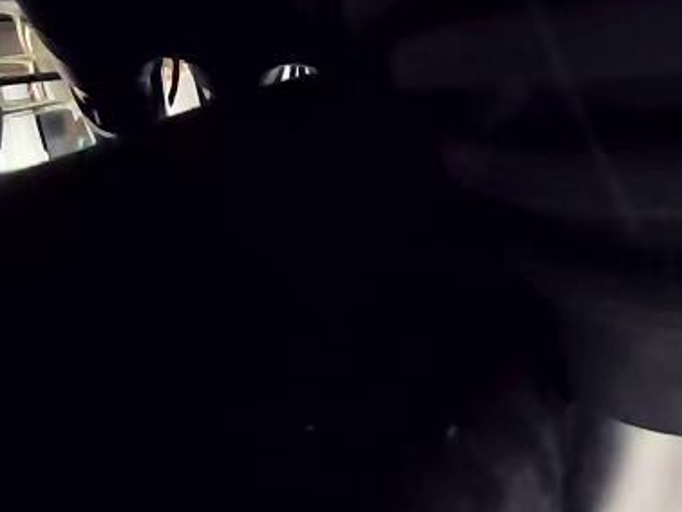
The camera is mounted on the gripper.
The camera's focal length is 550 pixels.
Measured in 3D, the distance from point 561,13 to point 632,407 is 2 inches.
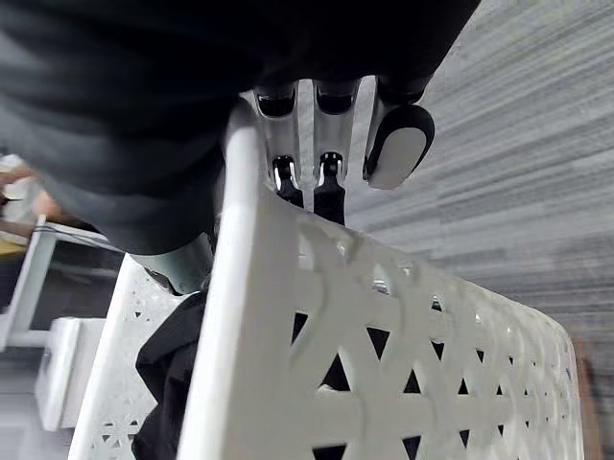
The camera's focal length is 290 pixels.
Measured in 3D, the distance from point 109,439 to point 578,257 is 26 inches.
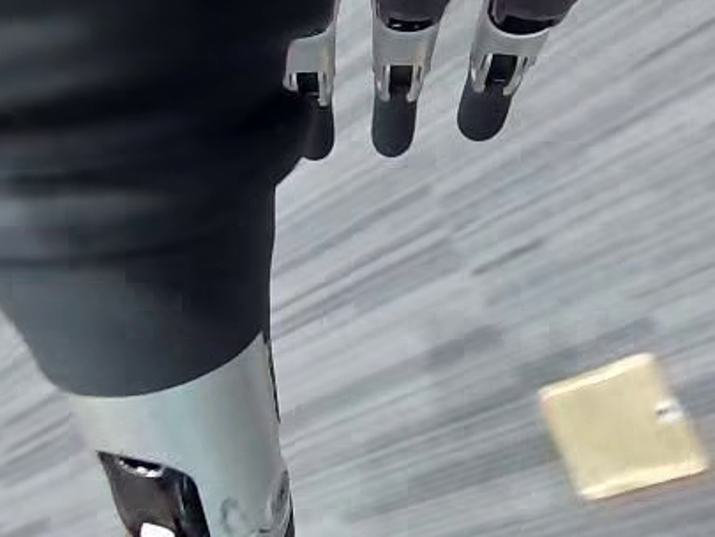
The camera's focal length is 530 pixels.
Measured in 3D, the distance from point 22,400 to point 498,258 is 39 inches.
